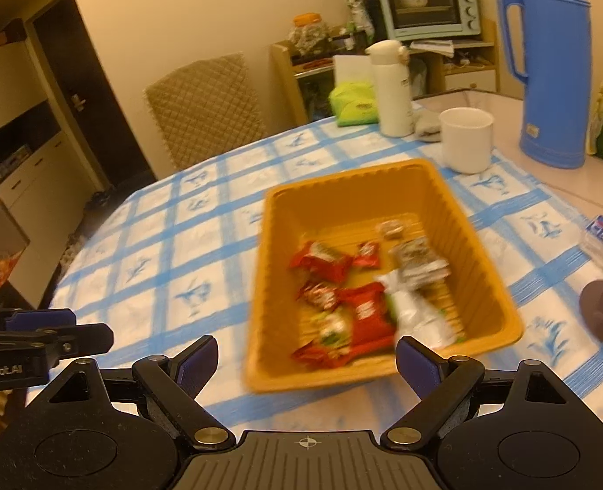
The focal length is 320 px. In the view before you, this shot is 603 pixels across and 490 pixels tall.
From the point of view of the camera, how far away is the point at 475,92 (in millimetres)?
715

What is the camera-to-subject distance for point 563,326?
239mm

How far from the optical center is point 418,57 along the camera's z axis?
1.134m

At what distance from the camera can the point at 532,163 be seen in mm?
439

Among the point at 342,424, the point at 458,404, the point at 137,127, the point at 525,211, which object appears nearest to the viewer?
the point at 458,404

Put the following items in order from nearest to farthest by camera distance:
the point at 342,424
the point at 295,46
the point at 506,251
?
the point at 342,424
the point at 506,251
the point at 295,46

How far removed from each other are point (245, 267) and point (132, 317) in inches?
7.12

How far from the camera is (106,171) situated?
2941mm

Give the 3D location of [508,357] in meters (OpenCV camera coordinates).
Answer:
(0.186, 0.099, 0.241)

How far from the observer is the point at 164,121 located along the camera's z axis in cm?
118.9

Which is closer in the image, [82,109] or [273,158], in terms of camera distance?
[273,158]

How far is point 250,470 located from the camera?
4.6 centimetres

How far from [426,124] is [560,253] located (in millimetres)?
350

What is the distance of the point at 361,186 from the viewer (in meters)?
0.409

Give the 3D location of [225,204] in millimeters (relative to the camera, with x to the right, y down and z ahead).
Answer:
(-134, -73, 567)

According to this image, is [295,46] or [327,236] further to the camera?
[295,46]

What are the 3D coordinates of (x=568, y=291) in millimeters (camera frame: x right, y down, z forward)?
(284, 46, 263)

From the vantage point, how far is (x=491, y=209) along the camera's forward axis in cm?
38.5

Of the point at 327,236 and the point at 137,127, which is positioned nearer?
the point at 327,236

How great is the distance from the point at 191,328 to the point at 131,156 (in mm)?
3114

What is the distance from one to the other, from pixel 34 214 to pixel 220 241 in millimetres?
2360

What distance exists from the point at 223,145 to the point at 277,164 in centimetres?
77.4

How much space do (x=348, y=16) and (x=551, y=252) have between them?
1.383 metres
